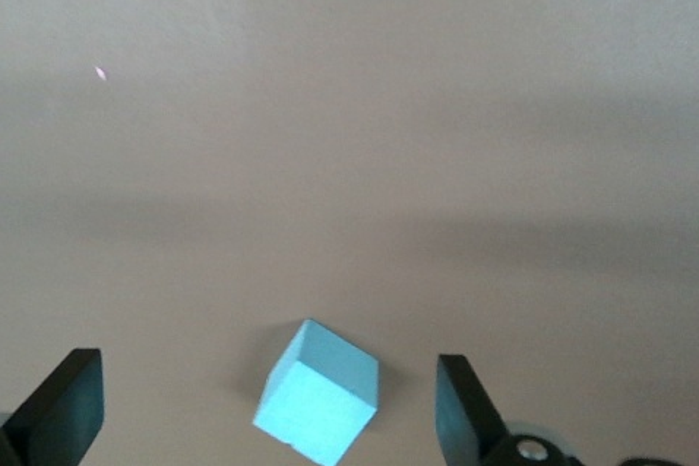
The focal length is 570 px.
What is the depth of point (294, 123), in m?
0.387
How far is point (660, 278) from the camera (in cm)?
37.9
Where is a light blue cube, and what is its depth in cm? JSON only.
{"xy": [319, 402], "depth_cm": 36.3}
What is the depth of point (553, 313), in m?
0.393
